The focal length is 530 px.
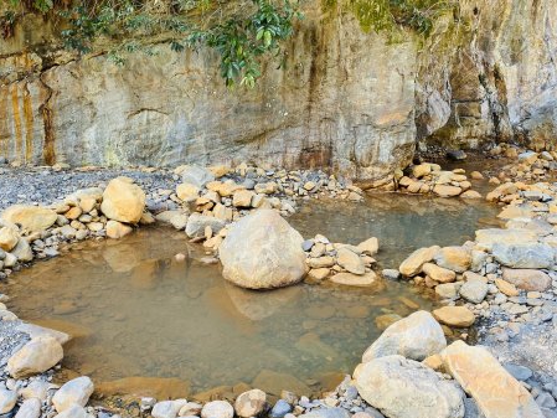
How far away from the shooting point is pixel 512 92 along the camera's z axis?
9.09 m

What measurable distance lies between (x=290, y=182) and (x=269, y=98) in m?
1.11

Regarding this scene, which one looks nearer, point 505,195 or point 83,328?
point 83,328

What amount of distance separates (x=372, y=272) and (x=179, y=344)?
179 centimetres

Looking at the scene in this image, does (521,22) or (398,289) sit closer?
(398,289)

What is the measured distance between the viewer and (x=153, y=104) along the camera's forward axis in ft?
21.5

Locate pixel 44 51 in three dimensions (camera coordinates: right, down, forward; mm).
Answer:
(-2742, -1843, 6133)

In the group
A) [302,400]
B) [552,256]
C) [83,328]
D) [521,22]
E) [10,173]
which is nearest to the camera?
[302,400]

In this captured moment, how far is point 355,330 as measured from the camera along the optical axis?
12.0 feet

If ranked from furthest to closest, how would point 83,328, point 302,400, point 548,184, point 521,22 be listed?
point 521,22 > point 548,184 > point 83,328 > point 302,400

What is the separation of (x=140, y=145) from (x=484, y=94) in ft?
18.5

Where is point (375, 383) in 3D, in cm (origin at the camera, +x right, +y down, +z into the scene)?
(49, 89, 275)

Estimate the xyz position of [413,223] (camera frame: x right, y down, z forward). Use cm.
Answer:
(143, 16, 573)

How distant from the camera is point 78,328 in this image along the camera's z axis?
349 centimetres

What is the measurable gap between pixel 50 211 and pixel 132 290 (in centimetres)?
140

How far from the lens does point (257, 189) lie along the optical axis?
6233 mm

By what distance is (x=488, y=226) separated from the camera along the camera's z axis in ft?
18.5

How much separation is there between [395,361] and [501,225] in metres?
3.35

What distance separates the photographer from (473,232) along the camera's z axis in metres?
5.46

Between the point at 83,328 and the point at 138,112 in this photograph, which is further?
the point at 138,112

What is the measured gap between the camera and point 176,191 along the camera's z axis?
5844 mm

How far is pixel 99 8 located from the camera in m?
6.02

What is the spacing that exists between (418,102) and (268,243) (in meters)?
3.86
